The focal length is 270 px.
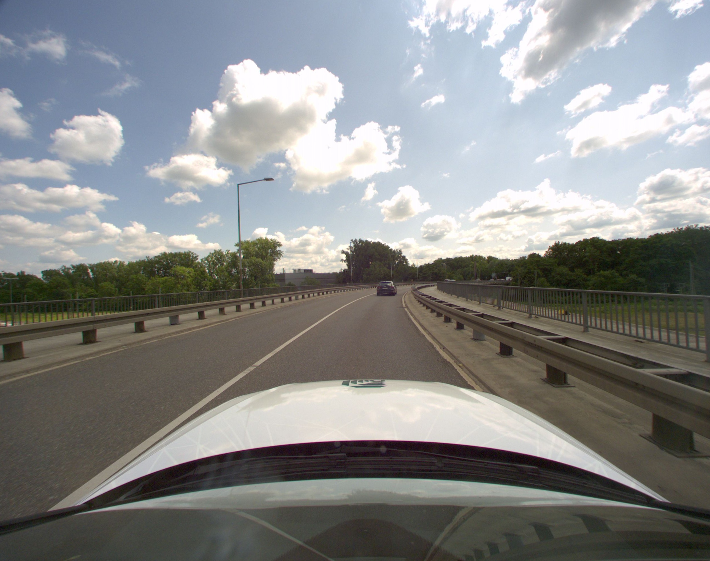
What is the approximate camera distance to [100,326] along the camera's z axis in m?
6.30

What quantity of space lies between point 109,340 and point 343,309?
928 centimetres

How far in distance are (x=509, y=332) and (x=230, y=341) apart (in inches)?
246

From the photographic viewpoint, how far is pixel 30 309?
738 centimetres

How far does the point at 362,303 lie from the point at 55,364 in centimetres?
1414

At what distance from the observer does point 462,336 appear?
6537mm

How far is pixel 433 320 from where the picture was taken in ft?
30.9

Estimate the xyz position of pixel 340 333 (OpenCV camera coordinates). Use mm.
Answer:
(-565, 1569, 7773)

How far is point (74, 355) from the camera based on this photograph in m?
5.43

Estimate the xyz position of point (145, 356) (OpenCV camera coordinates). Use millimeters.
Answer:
(-4478, 1594, 5546)

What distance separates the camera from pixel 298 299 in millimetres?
20927

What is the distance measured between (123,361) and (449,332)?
288 inches

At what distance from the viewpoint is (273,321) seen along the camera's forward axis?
33.4ft

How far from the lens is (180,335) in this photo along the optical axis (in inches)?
302

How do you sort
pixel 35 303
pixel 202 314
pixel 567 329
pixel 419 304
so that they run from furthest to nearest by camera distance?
pixel 419 304
pixel 202 314
pixel 35 303
pixel 567 329

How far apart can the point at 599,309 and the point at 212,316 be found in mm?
13072

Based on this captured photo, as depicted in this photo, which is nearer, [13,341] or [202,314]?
[13,341]

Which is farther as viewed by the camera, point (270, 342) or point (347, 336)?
point (347, 336)

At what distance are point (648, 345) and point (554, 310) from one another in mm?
2582

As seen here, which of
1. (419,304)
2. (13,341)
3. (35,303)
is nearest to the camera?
(13,341)

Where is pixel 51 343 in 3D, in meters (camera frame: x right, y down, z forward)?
(-7.67, 1.59, 6.60)

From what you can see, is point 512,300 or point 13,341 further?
point 512,300

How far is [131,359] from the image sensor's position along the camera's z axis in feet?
17.6
